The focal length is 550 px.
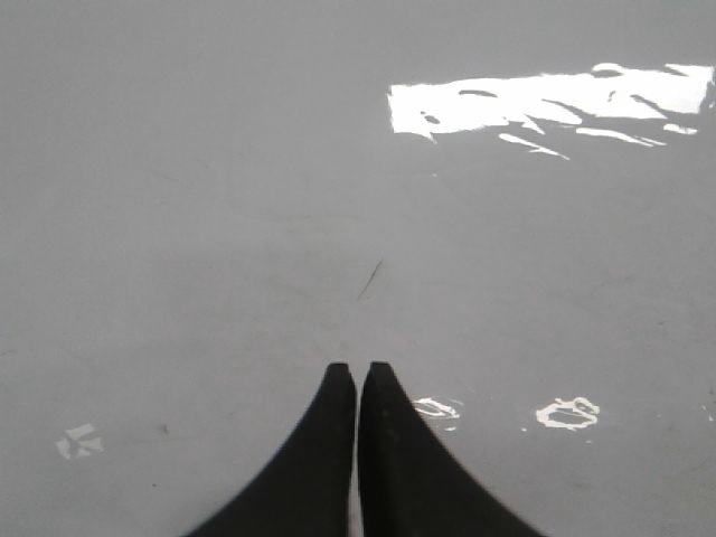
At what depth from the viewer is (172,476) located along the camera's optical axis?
0.621 ft

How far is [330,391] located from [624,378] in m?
0.133

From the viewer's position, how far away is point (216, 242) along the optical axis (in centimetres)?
20.2

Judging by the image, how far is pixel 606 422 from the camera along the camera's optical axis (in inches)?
7.35

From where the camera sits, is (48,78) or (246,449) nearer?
(246,449)

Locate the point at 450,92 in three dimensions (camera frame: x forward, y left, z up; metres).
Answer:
(0.205, -0.034, 0.057)

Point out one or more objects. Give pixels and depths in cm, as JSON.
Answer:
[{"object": "bare board", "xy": [225, 224], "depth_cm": 20.2}]

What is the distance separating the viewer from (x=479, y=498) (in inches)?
2.74

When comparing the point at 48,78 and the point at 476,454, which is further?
the point at 48,78

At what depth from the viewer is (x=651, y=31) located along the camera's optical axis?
0.207 m

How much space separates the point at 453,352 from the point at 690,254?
0.090 m

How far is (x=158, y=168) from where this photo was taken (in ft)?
0.674

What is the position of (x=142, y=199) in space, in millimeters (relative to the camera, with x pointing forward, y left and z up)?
(204, 80, 17)

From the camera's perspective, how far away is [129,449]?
19.1cm

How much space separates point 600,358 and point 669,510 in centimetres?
5.2

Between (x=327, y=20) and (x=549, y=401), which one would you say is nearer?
(x=549, y=401)

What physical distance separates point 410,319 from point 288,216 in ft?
0.190

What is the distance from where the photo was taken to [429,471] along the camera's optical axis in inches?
2.96
